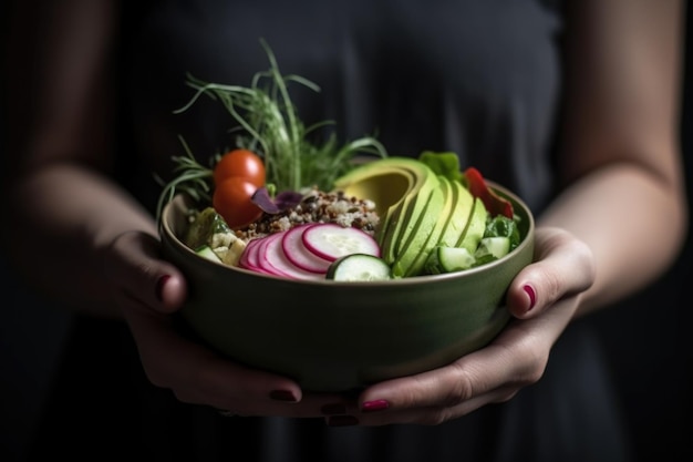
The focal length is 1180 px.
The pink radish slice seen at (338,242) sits 52.3 centimeters from the camera.
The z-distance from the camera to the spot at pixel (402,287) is 48.5 centimeters.
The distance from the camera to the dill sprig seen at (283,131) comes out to 64.4 centimeters.
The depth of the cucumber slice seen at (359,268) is 49.4 centimeters.
